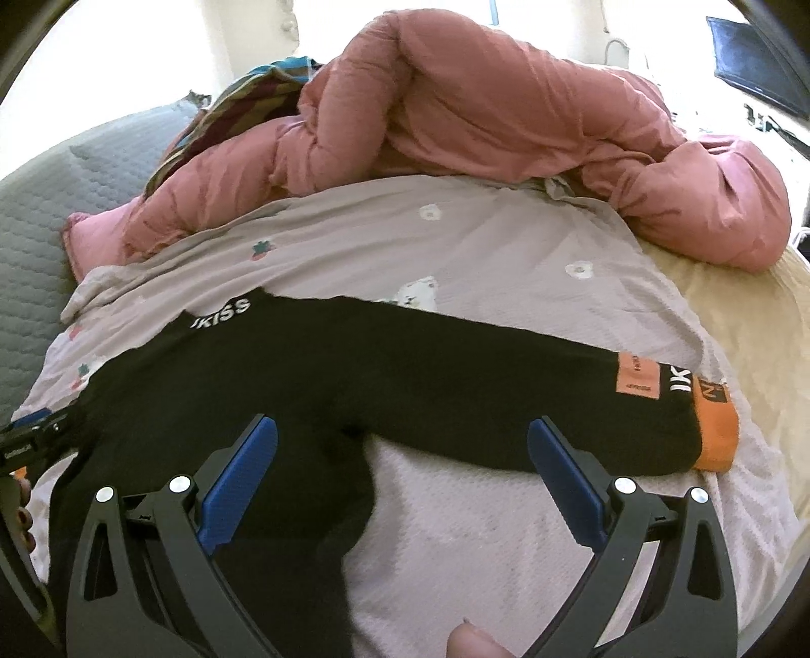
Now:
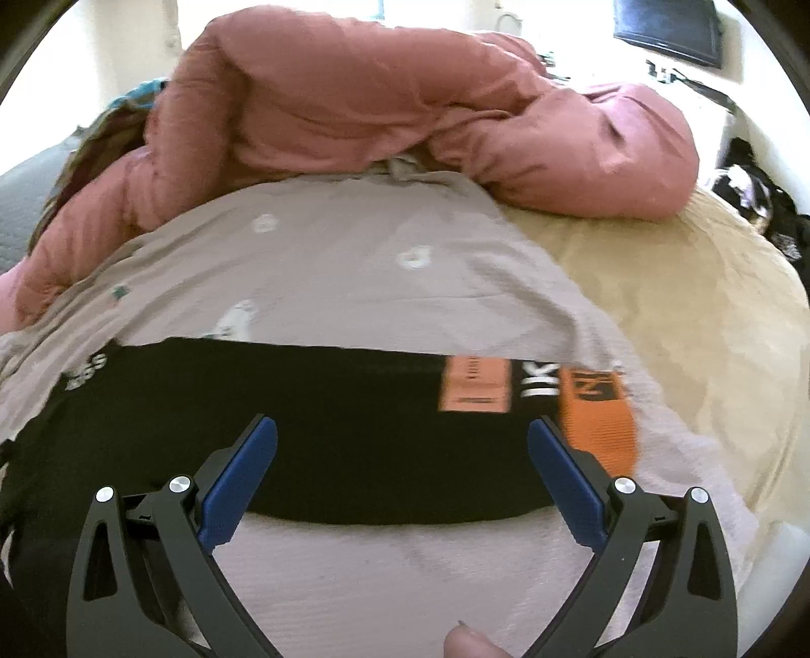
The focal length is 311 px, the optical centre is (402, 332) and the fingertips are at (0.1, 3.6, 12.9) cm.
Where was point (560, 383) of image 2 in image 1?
[692, 385]
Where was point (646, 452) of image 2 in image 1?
[741, 446]
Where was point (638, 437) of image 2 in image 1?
[739, 433]
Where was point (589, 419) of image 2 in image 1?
[710, 413]
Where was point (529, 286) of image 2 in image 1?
[672, 309]
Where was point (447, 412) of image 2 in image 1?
[619, 393]
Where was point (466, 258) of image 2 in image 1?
[621, 278]
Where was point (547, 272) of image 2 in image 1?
[679, 301]
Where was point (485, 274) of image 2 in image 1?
[637, 294]
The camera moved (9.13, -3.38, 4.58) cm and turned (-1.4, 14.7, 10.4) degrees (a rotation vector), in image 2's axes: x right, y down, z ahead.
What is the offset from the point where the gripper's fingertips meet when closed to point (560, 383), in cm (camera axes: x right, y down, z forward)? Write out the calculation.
Match in image 1: (692, 385)
Lens distortion: too large to triangulate
Depth by eye ~ 17.9 cm
Right of the camera ~ 10.1 cm
Down from the camera ~ 3.3 cm
From the fingertips = (right, down, depth) - fingertips = (10.1, 3.3, 17.9) - (0.1, 3.6, 12.9) = (10.0, -0.3, 5.0) cm
Is that point where the fingertips would close? no
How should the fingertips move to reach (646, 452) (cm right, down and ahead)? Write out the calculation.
Match in image 1: (741, 446)
Lens distortion: too large to triangulate
Depth by eye ~ 14.0 cm
Right of the camera ~ 15.4 cm
Down from the camera ~ 7.6 cm
From the fingertips = (right, down, depth) - fingertips = (15.4, 7.6, 14.0) - (0.1, 3.6, 12.9) = (15.3, 4.0, 1.1) cm
Is that point where the fingertips would close? no
